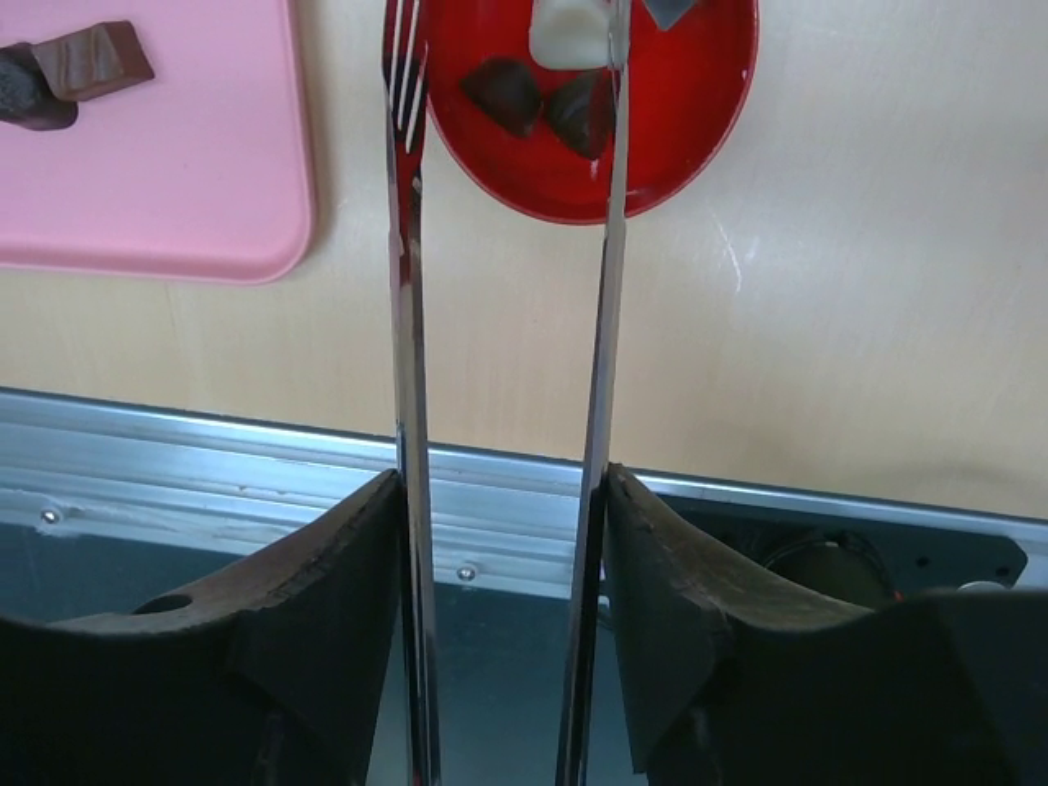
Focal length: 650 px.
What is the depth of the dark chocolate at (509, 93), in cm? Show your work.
Physical span ≈ 2.6 cm
Edges: (482, 66), (536, 120)
Span in the image = sqrt((536 - 482)^2 + (120 - 66)^2) = 76 px
Distance from the camera = focal length * physical span / span in the image = 650 * 2.6 / 76 = 22.2 cm
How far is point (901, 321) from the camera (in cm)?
27.5
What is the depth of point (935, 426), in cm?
29.7
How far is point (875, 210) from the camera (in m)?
0.254
